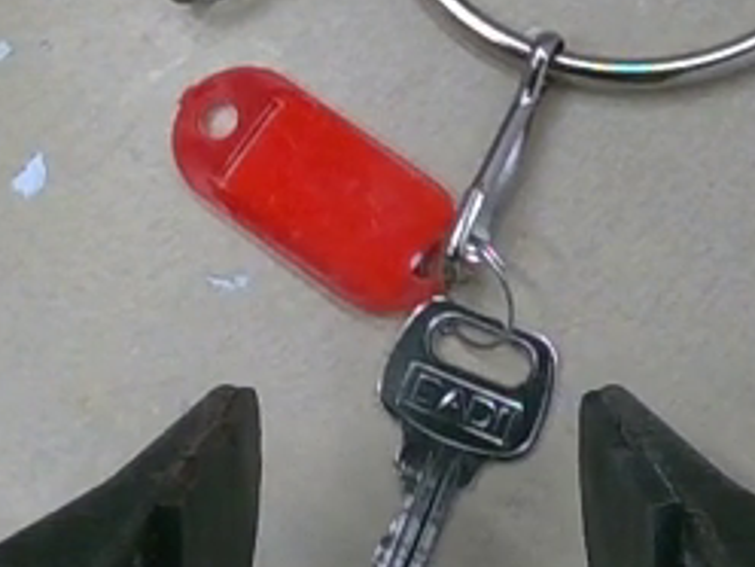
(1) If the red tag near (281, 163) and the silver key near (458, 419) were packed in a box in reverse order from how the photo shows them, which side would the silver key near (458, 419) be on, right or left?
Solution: Left.
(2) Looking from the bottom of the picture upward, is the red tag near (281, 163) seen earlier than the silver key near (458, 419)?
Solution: No.
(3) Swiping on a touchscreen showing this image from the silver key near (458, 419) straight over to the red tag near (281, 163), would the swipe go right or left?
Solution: Left.
